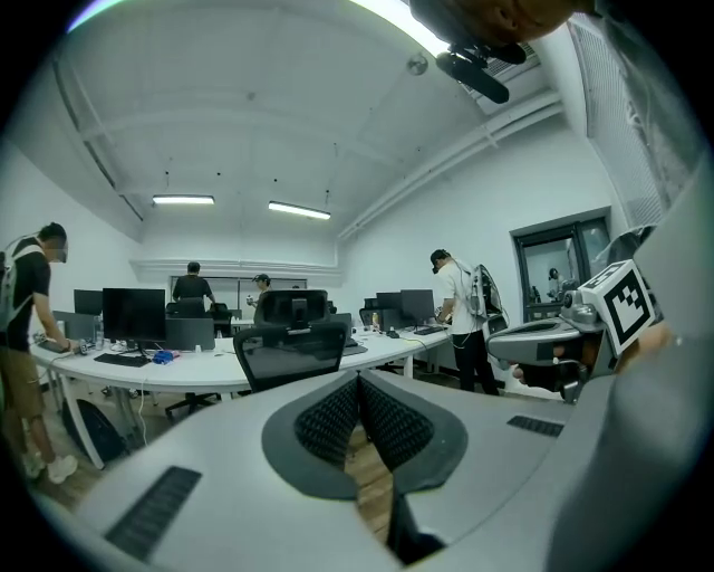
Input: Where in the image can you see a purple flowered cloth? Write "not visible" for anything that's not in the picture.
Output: not visible
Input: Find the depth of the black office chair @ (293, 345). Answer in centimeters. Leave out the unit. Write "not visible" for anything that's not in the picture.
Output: 68
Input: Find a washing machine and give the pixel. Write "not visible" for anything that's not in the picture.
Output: not visible
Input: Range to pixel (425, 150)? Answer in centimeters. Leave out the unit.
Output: 216
